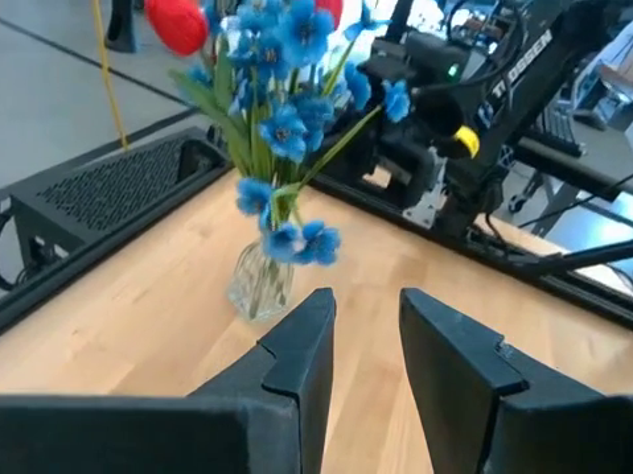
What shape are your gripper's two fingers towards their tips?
They are angular and taper towards their tips.
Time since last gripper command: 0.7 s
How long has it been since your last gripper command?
0.7 s
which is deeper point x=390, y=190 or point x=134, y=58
point x=134, y=58
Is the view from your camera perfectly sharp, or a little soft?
The image is a little soft and lacks fine detail.
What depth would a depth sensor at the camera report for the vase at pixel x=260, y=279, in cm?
roughly 46.7 cm
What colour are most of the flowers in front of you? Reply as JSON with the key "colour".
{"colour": "blue"}
